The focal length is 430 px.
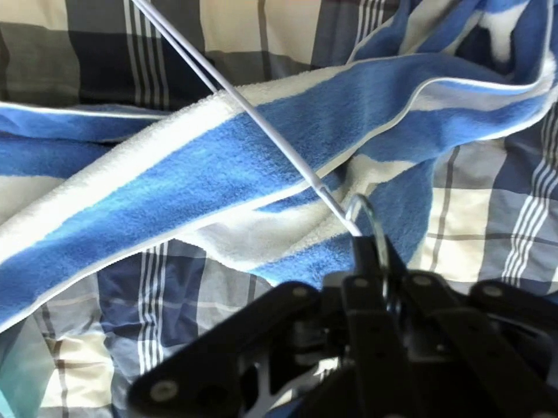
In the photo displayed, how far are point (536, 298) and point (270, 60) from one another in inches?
18.04

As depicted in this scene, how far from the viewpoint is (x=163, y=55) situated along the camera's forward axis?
50.3cm

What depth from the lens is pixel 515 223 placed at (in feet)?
2.21

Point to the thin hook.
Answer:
(378, 229)

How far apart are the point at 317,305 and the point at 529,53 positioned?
484 millimetres

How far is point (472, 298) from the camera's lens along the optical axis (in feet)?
0.39

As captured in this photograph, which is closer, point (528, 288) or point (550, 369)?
point (550, 369)

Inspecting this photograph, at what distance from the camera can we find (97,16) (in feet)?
1.59

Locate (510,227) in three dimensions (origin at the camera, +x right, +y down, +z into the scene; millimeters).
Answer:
(373, 31, 674)

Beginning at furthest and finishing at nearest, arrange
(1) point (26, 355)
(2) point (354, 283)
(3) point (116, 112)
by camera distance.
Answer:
(1) point (26, 355) > (3) point (116, 112) > (2) point (354, 283)

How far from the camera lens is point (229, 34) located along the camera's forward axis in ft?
1.64

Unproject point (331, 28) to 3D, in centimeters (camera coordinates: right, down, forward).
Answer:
(6.5, -22.3, 52.5)

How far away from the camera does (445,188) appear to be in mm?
637

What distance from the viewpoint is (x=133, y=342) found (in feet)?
2.14

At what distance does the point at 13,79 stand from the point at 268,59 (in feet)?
0.95

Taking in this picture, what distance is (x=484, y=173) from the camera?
63.5 centimetres

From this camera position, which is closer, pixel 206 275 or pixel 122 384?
pixel 206 275

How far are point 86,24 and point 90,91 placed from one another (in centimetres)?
7.3
